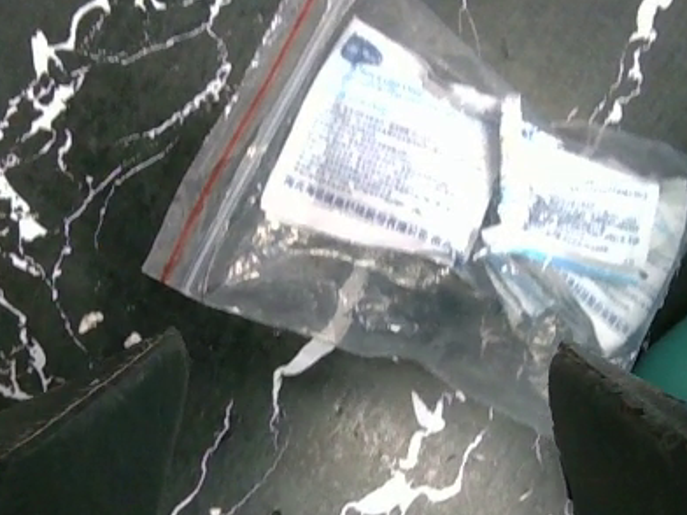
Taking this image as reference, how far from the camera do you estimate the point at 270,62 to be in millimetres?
155

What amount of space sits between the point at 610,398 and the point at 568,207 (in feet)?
0.200

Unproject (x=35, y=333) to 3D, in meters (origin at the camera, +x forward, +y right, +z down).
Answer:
(0.179, -0.079, 0.020)

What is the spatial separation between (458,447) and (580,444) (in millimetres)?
71

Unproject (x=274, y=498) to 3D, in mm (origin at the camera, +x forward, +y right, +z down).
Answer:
(189, -19, 67)

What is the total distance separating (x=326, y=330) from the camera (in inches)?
6.91

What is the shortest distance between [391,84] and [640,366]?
4.06 inches

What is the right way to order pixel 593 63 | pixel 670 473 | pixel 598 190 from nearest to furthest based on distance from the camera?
1. pixel 670 473
2. pixel 598 190
3. pixel 593 63

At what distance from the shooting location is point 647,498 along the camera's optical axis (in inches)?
3.68

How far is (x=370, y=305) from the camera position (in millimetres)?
178

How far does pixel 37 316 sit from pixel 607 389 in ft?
0.458

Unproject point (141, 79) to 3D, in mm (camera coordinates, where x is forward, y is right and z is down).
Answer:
(173, -50, -44)

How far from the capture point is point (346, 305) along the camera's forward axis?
0.175m

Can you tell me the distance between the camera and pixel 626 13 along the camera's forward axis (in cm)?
17.9

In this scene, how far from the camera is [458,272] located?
0.538ft

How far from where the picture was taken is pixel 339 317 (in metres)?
0.177

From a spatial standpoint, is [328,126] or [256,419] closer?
[328,126]

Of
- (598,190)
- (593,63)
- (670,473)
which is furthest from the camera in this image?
(593,63)

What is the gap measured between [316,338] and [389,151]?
5.6 cm

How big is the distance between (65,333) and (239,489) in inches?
2.45

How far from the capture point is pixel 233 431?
186mm

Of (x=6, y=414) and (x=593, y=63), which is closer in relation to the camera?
(x=6, y=414)

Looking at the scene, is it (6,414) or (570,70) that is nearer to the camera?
(6,414)
